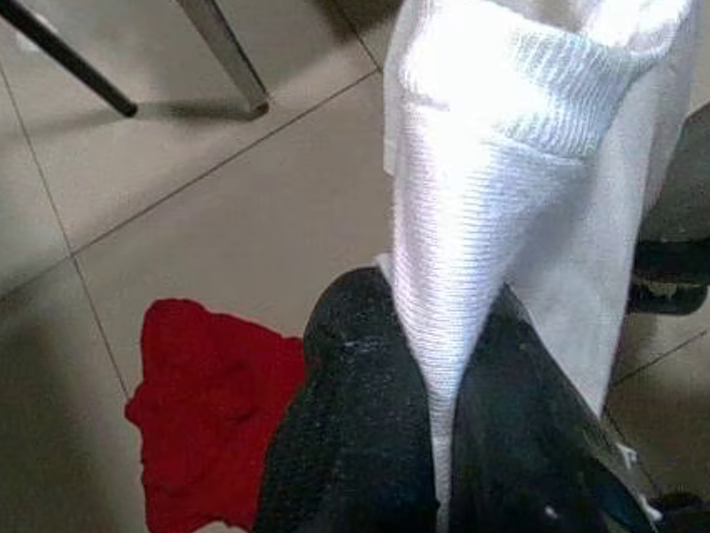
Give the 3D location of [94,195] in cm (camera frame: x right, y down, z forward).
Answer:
(-40.7, -11.0, 105.6)

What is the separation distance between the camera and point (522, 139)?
0.060 metres

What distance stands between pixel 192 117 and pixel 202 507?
0.575 m

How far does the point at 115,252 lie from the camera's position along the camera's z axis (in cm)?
103.0

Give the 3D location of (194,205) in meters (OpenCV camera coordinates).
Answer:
(-0.242, -0.091, 1.021)

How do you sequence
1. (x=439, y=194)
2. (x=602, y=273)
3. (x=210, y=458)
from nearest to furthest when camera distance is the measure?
(x=439, y=194) < (x=602, y=273) < (x=210, y=458)

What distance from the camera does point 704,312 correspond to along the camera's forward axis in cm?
86.3

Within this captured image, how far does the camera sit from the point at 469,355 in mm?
67

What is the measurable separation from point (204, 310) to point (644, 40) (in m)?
0.933

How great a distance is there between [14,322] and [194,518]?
41.4cm

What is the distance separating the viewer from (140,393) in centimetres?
96.5

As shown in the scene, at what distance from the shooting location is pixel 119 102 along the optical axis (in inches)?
40.85

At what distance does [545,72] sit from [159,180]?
1.037 meters

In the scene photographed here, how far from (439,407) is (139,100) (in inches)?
43.67

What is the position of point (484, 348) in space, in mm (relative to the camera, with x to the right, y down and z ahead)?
(13, 8, 66)

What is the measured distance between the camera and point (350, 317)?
2.76 inches

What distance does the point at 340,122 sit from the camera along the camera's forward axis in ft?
3.293

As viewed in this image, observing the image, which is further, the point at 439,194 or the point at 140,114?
the point at 140,114

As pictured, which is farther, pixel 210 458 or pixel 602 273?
pixel 210 458

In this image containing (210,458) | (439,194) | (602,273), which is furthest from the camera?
(210,458)

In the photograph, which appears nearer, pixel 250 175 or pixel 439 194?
pixel 439 194

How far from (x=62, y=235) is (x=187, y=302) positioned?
0.244 m

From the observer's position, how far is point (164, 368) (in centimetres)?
96.3
